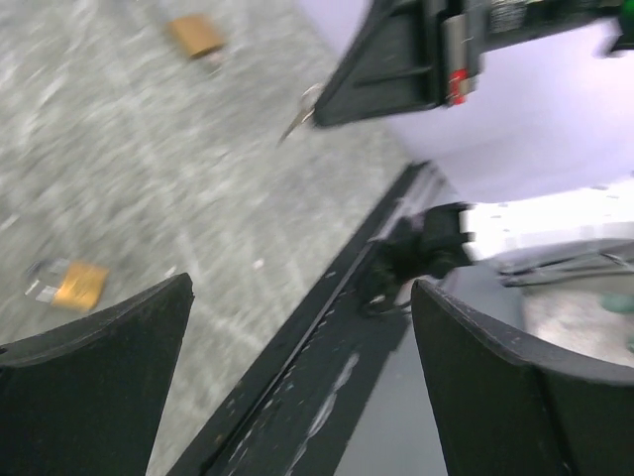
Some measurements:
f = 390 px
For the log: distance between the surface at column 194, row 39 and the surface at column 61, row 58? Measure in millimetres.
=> around 169 mm
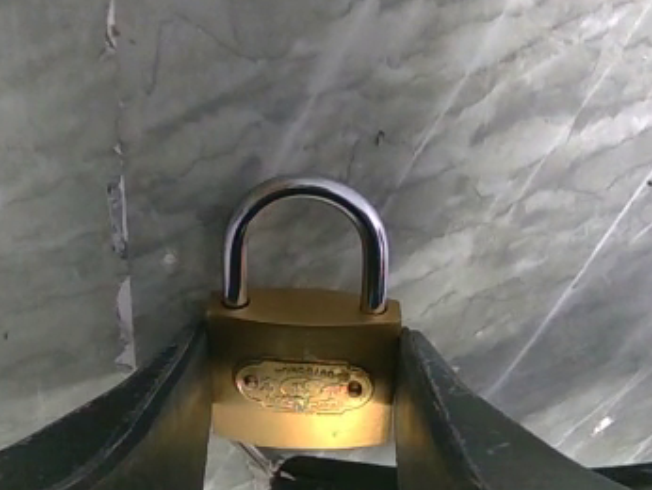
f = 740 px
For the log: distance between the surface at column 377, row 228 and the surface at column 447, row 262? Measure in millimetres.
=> around 47 mm
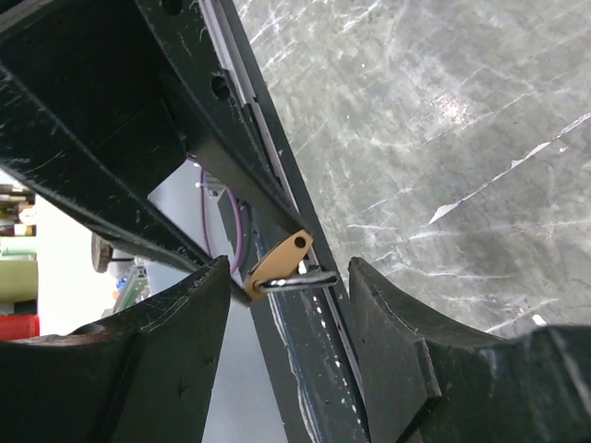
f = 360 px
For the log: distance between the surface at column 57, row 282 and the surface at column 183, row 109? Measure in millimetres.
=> around 2411 mm
